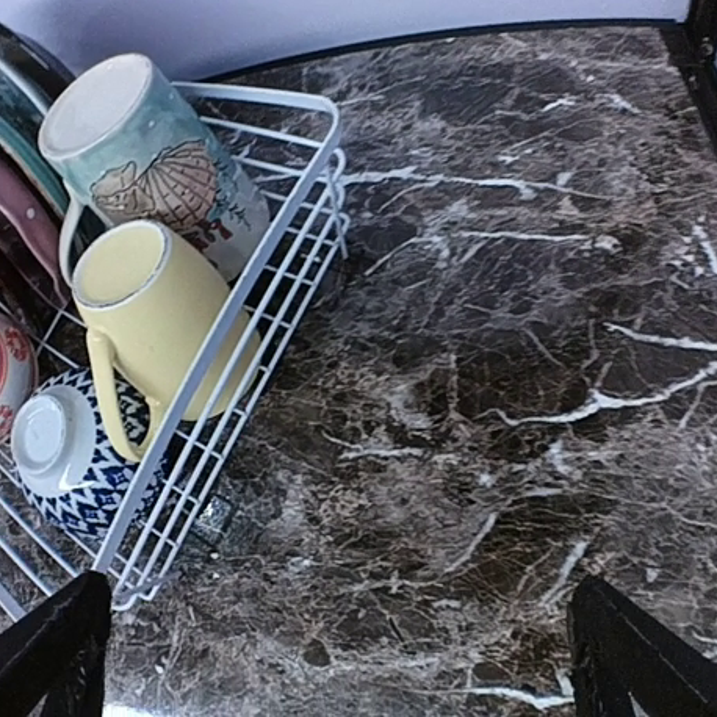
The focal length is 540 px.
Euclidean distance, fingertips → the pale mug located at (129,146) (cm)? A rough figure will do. About 23 cm.
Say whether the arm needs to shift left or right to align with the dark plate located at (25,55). Left.
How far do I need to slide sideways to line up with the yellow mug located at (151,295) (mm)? 87 mm left.
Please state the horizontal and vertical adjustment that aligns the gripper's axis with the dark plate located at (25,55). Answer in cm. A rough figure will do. 19 cm left, 13 cm up.
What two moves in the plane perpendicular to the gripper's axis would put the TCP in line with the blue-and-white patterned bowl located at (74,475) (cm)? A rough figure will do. 15 cm left, 10 cm down.
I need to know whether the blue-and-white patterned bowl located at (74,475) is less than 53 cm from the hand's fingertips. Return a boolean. True
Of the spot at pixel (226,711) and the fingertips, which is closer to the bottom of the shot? The spot at pixel (226,711).
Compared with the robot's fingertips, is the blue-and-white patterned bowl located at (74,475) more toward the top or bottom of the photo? Top.
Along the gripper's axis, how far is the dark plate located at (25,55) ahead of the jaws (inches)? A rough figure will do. About 9 in.
